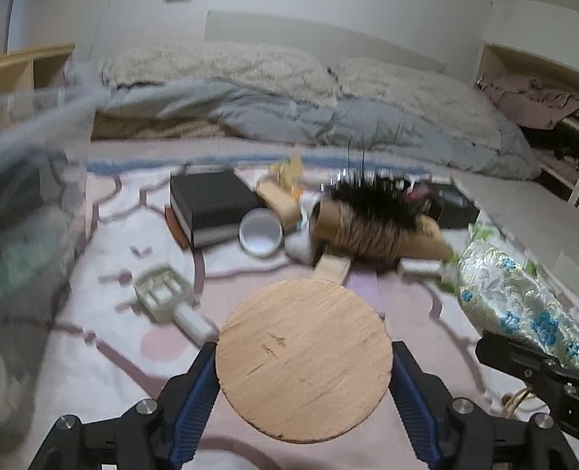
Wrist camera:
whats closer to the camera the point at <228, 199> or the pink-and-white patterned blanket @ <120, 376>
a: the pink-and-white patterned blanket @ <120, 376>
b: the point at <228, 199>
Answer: a
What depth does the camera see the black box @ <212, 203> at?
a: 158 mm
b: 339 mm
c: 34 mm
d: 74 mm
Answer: b
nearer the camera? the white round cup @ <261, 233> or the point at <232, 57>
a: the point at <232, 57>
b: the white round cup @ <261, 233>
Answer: b
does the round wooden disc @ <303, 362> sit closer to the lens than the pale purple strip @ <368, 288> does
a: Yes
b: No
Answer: a
